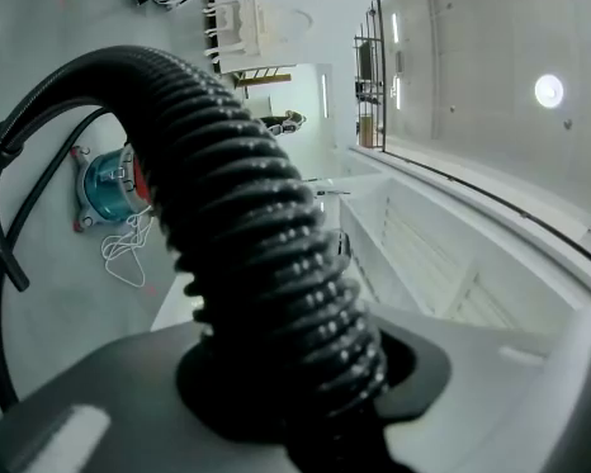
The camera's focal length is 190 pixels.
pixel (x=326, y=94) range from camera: 455 centimetres
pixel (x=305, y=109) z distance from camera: 479 centimetres
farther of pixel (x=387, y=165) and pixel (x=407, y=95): pixel (x=407, y=95)
